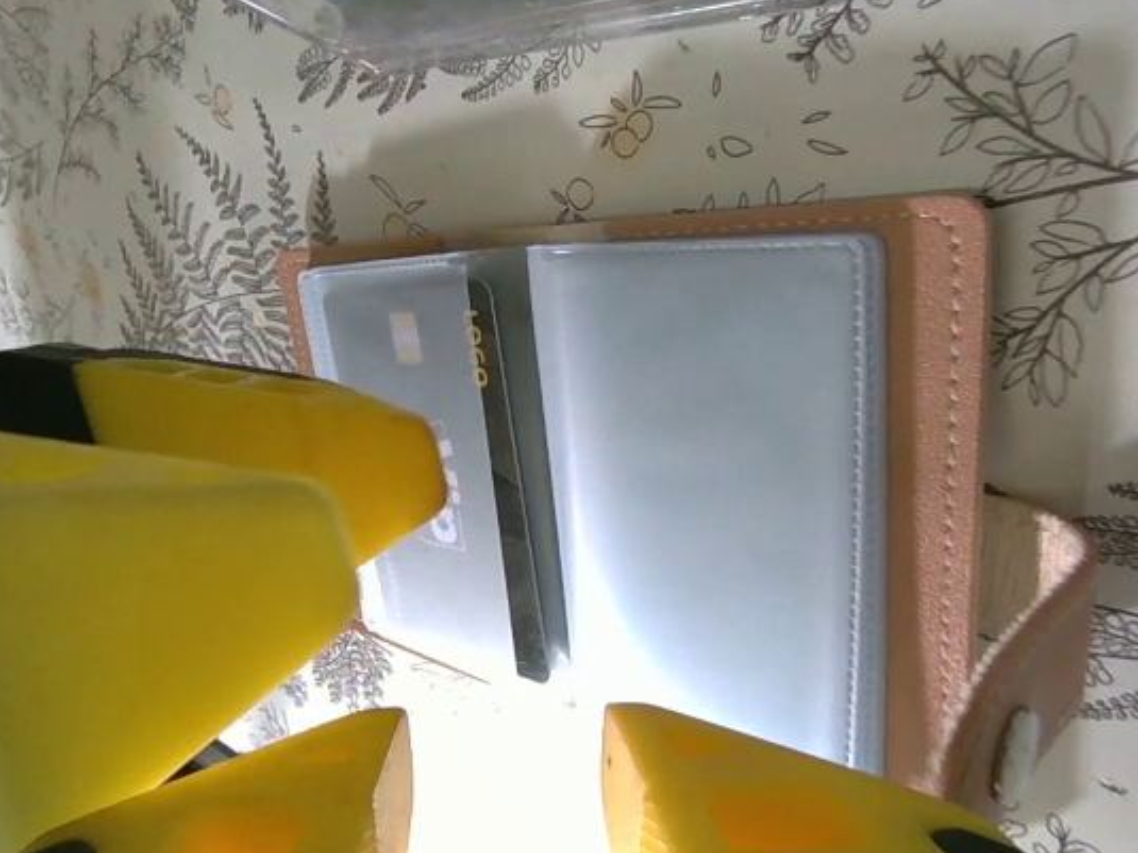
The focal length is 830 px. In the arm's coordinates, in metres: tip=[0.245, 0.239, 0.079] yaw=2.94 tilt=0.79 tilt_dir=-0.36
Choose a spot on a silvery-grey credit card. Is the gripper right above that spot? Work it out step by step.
Silvery-grey credit card: at (443, 388)
Going straight down, the gripper lands at: (758, 567)
Error right in the picture ≈ -0.070 m
Error up in the picture ≈ 0.017 m
Picture right, in the arm's axes = (cos(yaw), sin(yaw)) = (cos(2.94), sin(2.94)) = (-0.980, 0.200)
Picture up, in the arm's axes = (-sin(yaw), cos(yaw)) = (-0.200, -0.980)
Move = error right × picture right + error up × picture up = -0.070 × (-0.980, 0.200) + 0.017 × (-0.200, -0.980) = (0.065, -0.031) m
Target = tip + move = (0.245, 0.239) + (0.065, -0.031) = (0.310, 0.208) m
Distance to move = √(0.065² + (-0.031)²) = 0.072 m
Lined up (within 0.02 m)? 0.072 ≥ 0.02, so no
